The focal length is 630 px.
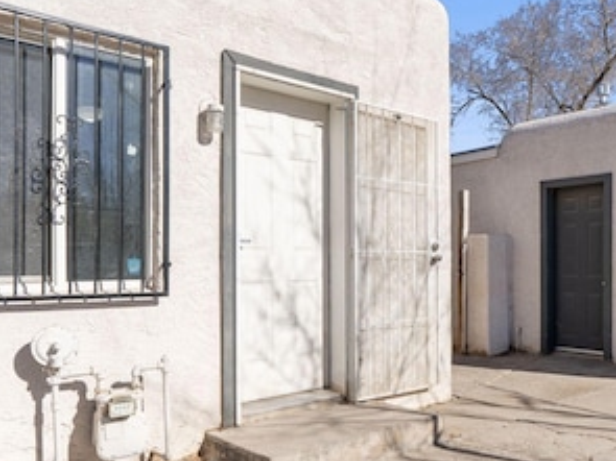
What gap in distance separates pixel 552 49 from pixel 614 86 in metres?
2.07

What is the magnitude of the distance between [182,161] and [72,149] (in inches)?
21.6

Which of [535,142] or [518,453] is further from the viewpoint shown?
[535,142]

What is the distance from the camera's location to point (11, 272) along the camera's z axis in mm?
3238

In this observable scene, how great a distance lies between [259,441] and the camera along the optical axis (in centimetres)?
345

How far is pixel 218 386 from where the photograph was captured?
3.75m

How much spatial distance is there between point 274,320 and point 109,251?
1.20 metres

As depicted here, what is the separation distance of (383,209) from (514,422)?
183 cm

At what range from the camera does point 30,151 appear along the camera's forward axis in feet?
10.8

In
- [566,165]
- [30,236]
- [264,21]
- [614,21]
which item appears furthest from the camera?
[614,21]

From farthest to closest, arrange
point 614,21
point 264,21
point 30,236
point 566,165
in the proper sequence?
point 614,21
point 566,165
point 264,21
point 30,236

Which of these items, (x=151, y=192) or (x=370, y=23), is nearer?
(x=151, y=192)

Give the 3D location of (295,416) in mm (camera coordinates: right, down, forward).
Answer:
(-62, 1176, 3976)

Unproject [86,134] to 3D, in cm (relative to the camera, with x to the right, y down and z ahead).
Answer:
(-107, -47, 347)

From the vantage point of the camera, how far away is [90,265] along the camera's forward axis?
11.3 feet

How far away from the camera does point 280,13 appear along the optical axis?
4.14m

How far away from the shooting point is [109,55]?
11.6 feet

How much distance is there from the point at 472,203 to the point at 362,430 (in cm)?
529

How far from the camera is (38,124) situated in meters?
3.34

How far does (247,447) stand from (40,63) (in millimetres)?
2156

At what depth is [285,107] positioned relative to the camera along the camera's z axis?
14.5 ft

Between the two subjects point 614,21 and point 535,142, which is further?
point 614,21

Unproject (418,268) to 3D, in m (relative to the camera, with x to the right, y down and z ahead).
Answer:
(0.87, 0.29, 4.78)
